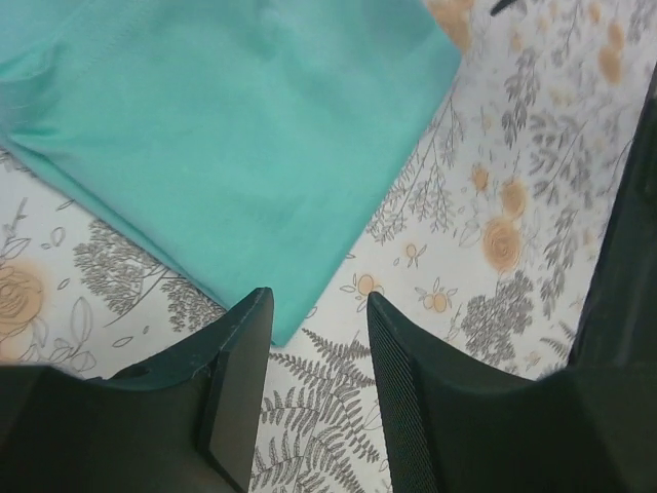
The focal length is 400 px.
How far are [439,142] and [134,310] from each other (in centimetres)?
22.9

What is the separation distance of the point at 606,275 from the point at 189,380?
0.411 m

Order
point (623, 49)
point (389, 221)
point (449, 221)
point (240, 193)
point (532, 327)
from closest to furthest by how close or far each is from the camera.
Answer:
point (240, 193)
point (389, 221)
point (449, 221)
point (532, 327)
point (623, 49)

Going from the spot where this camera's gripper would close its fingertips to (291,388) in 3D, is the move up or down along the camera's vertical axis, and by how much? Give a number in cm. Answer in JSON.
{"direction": "down", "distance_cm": 5.9}

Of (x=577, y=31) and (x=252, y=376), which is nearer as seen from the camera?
(x=252, y=376)

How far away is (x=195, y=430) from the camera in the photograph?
0.061 m

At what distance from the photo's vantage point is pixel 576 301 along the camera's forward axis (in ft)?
1.120

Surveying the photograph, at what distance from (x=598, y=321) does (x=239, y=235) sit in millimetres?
327

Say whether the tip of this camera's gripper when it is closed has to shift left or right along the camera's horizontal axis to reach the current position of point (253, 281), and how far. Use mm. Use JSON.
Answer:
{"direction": "left", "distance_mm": 35}

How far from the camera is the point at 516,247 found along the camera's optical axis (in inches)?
12.44

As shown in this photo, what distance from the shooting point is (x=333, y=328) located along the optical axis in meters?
0.239

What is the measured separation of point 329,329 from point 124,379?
17.6cm

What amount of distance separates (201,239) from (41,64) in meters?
0.110

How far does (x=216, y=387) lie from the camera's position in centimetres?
7.2

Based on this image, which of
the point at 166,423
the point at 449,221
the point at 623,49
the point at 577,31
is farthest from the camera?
the point at 623,49

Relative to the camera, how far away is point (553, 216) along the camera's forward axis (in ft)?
1.117

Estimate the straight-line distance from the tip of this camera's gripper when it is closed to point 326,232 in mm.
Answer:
98

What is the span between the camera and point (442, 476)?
0.063 metres

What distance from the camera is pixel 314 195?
0.243 meters

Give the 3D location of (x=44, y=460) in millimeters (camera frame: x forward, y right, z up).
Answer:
(34, -23, -18)

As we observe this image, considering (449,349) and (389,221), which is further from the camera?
(389,221)

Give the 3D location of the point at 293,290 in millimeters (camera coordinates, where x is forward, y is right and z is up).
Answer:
(229, -15, -23)

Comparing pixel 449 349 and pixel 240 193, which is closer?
pixel 449 349

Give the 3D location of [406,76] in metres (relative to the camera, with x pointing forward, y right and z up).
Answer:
(0.285, 0.061, 0.123)

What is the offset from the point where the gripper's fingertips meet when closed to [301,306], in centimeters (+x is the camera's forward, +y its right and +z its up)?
(8.1, -1.0, -1.4)

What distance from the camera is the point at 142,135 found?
0.669ft

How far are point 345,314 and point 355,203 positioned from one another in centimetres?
6.9
